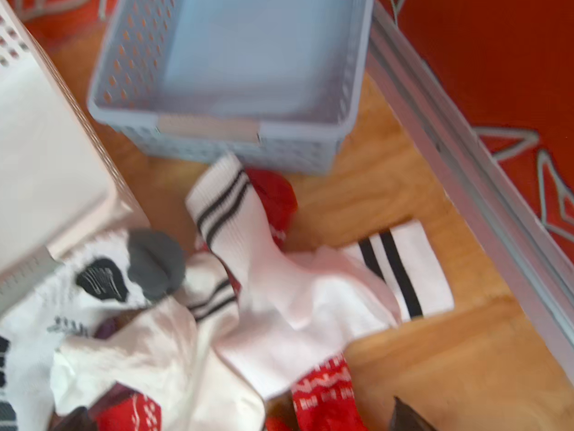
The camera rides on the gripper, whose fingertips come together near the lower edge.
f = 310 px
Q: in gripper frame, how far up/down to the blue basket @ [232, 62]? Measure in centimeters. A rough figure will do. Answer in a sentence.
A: For the arm to point straight at the blue basket @ [232, 62], its up/down shift in the end effector's frame is 11 centimeters up.
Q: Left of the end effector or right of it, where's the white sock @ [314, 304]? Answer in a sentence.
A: Relative to the end effector, the white sock @ [314, 304] falls on the right.
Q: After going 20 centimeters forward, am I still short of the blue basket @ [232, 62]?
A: Yep
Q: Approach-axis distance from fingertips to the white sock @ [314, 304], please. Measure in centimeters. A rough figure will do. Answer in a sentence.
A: Depth-wise, along the approach, the white sock @ [314, 304] lies in front of the fingers by 14 centimeters.
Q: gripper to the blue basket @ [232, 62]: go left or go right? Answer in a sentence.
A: Horizontally, the blue basket @ [232, 62] is offset from the gripper to the left.
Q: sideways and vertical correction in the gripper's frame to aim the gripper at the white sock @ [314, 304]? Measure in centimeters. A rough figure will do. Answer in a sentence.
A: The in-plane displacement from the gripper axis to the white sock @ [314, 304] amounts to 6 centimeters right and 6 centimeters down.
